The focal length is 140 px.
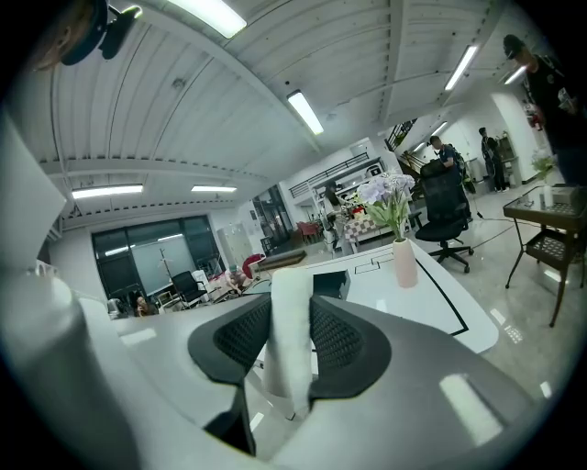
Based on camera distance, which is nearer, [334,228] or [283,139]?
[334,228]

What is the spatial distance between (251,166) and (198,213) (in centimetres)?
253.2

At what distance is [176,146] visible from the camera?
1654mm

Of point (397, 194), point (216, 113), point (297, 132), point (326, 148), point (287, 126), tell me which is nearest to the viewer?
point (397, 194)

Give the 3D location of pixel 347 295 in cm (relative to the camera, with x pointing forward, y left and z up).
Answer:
(38.5, -16.8, -19.9)

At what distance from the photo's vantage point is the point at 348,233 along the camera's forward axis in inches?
81.74

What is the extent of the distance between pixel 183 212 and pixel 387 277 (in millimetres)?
5073

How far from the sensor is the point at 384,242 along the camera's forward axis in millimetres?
2722

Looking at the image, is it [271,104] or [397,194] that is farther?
[271,104]

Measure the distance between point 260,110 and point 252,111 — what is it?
0.447ft

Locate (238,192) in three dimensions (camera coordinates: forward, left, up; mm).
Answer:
(4586, 1900, 1324)

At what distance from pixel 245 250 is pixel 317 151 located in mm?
3914

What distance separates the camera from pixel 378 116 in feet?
8.671

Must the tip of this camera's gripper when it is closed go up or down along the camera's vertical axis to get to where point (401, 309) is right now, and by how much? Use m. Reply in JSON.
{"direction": "down", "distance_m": 0.123}

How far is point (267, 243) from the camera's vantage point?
5402 mm

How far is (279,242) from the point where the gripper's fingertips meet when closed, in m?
5.292

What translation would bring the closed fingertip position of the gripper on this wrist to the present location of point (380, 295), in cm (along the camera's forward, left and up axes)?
(21.2, -24.5, -12.3)

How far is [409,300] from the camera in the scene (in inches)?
9.62

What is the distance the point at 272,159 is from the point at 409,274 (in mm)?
3900

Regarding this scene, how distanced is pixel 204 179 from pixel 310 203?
3.996 metres

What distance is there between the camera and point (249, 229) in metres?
5.211

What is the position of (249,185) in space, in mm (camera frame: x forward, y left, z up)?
(4446, 1427, 1490)

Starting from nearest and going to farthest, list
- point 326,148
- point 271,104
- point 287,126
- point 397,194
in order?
1. point 397,194
2. point 271,104
3. point 287,126
4. point 326,148

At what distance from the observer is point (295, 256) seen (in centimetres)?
439.4

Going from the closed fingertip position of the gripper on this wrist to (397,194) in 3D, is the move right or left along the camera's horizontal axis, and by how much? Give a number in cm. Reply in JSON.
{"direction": "right", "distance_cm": 26.5}

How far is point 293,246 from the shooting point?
582.5 centimetres

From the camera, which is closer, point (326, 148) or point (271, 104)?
point (271, 104)
